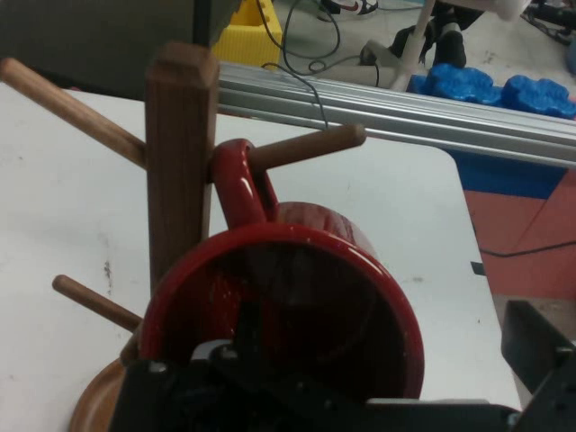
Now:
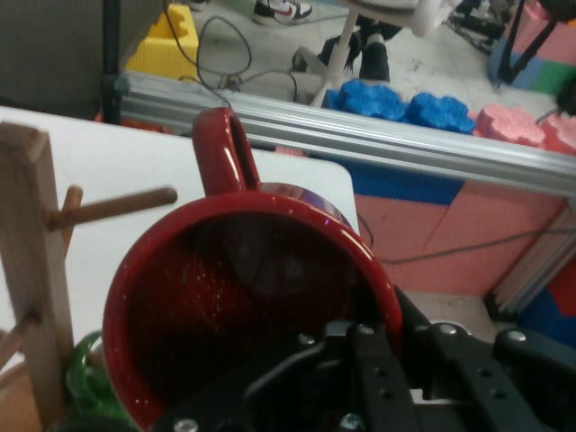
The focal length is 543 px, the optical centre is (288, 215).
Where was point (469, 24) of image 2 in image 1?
[543, 14]
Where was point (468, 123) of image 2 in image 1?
[570, 108]
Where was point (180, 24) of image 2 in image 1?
[263, 11]
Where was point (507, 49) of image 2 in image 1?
out of view
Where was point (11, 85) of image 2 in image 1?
[100, 71]
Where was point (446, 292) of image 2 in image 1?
[537, 294]
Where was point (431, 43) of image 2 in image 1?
[503, 35]
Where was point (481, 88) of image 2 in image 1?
[562, 80]
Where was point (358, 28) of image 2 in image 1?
[433, 17]
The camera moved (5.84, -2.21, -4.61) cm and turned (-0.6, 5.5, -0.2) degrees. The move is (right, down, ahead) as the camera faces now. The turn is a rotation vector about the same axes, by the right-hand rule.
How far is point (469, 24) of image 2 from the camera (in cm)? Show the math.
Match in image 1: (543, 14)
Lens distortion: small
Without the rotation = (543, 14) rotated by (0.6, -5.5, 0.2) degrees = (483, 16)
Parallax in x = 483 − 469 = 14 px
Pixels from centre = 483 − 288 = 195 px
Depth = (focal length × move right − pixels from centre × move ahead) ÷ parallax = (543 × 5.84 − 195 × (-4.61)) ÷ 14 = (3171.12 − (-898.95)) ÷ 14 = 4070.07 ÷ 14 = 290.7 cm
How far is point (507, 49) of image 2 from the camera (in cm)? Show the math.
Match in image 1: out of view, so can't triangulate
Depth by eye ≈ 251.1 cm
